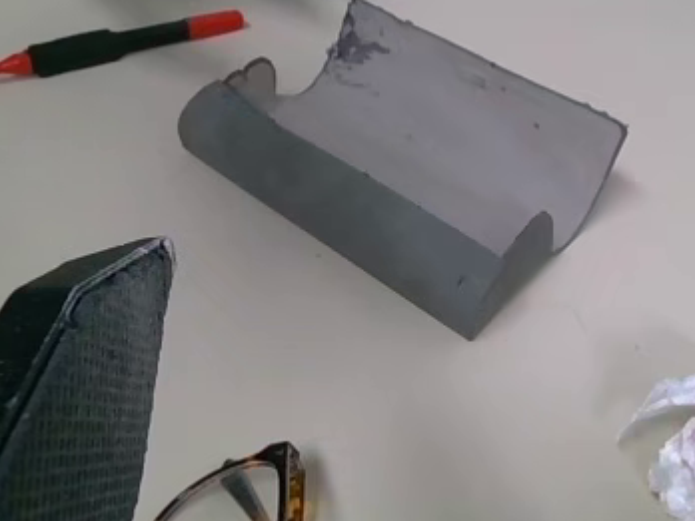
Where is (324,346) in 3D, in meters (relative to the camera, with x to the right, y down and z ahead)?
(-0.007, 0.029, 0.270)

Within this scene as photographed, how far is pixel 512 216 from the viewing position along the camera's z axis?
322mm

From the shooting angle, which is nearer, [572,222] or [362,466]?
[362,466]

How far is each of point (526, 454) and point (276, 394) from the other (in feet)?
0.262

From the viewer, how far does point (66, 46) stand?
1.210 feet

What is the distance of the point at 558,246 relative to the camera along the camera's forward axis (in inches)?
12.26

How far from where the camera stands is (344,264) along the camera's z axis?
0.298 meters

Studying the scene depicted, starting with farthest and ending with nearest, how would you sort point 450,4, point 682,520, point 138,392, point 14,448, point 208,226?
point 450,4 → point 208,226 → point 682,520 → point 138,392 → point 14,448

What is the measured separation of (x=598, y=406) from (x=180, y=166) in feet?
0.625

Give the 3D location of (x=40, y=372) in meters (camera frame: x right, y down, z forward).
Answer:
(-0.025, 0.009, 0.067)

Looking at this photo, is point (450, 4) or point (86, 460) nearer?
point (86, 460)

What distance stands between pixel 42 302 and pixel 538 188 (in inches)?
11.26

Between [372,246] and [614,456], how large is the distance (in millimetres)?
111

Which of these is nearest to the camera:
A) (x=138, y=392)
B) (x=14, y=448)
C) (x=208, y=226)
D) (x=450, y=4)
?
(x=14, y=448)

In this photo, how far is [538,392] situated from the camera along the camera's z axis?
0.263 meters

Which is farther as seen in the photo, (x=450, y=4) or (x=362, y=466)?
(x=450, y=4)

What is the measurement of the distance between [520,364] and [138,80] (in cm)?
22.7

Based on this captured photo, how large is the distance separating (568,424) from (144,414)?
0.192 metres

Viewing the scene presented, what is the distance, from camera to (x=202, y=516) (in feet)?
0.736

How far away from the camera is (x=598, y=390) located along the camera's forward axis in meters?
0.265

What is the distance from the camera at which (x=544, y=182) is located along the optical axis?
13.33 inches

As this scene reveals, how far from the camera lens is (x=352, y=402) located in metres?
0.255

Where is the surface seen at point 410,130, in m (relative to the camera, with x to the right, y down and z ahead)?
(0.029, -0.060, 0.360)
